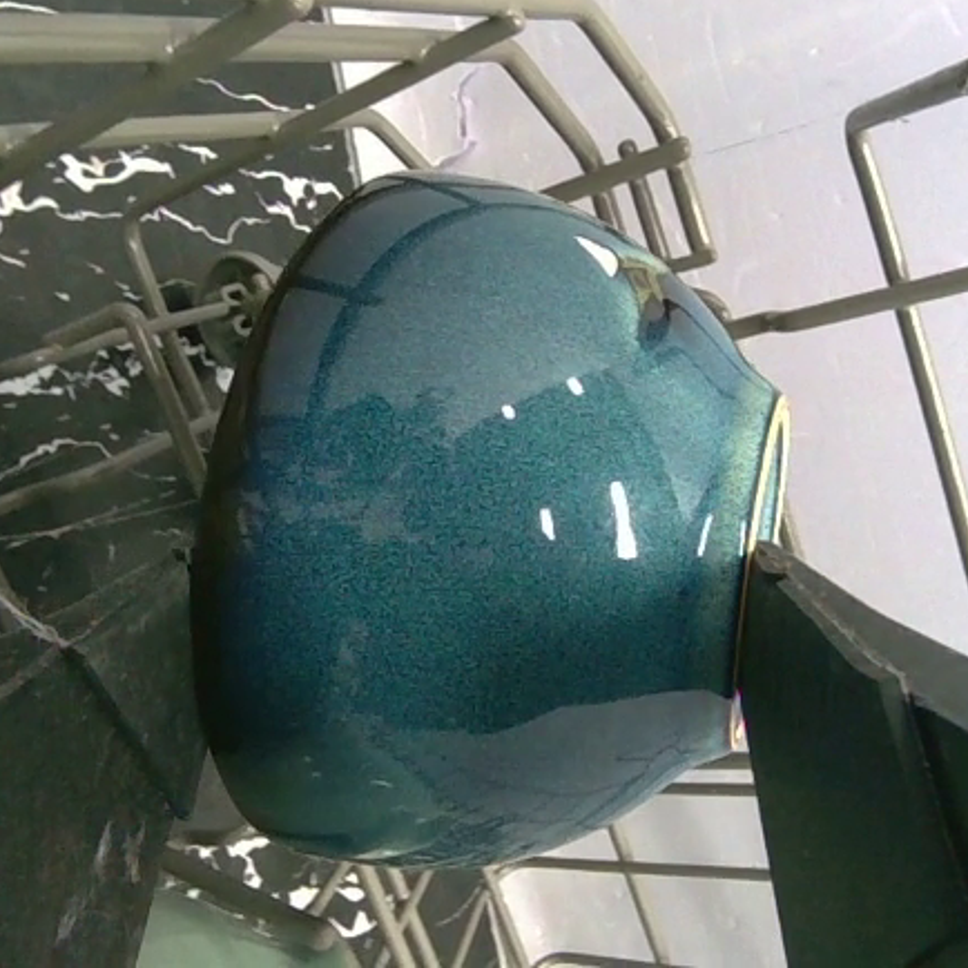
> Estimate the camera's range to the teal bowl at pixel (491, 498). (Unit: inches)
5 inches
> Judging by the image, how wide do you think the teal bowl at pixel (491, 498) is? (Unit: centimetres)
7 centimetres
